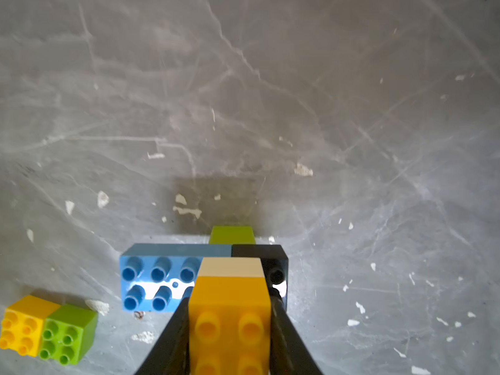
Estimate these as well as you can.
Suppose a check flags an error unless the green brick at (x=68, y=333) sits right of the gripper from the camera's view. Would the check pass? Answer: No.
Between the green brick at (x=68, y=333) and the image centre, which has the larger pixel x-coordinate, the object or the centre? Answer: The centre.
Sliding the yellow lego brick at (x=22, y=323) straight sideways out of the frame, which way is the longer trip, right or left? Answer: Right.
